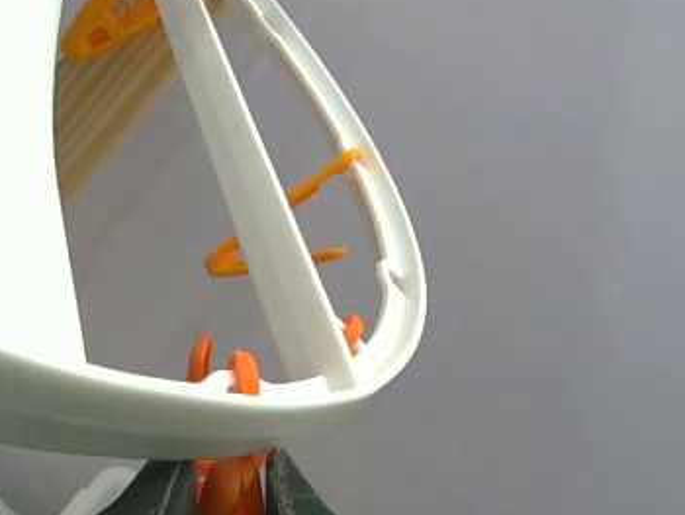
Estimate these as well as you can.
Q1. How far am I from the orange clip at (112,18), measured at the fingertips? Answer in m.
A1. 0.265

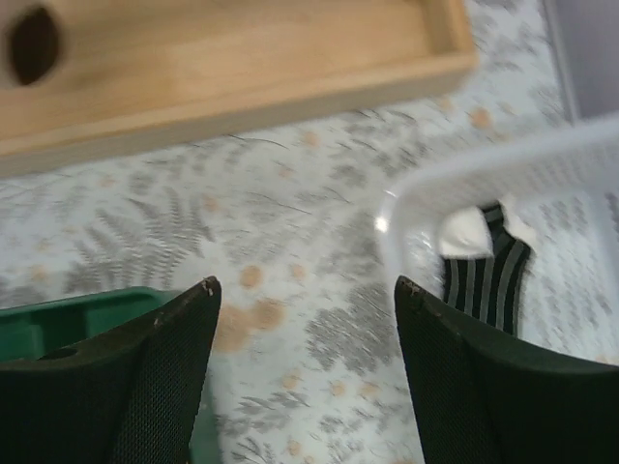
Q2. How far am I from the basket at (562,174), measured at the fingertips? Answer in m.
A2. 0.276

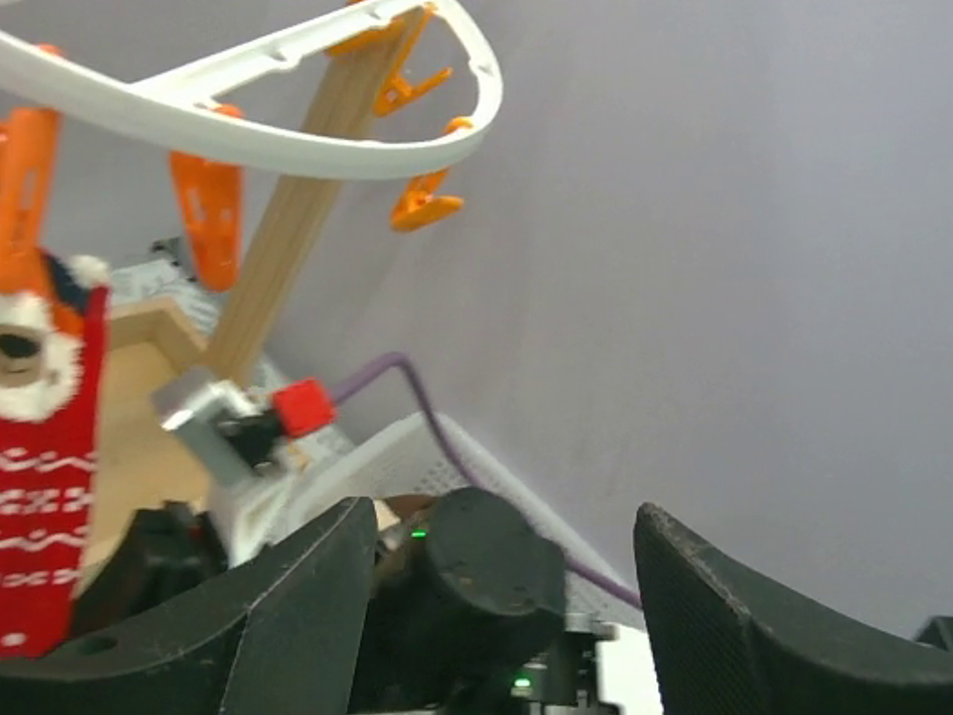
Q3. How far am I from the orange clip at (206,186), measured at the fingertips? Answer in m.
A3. 0.200

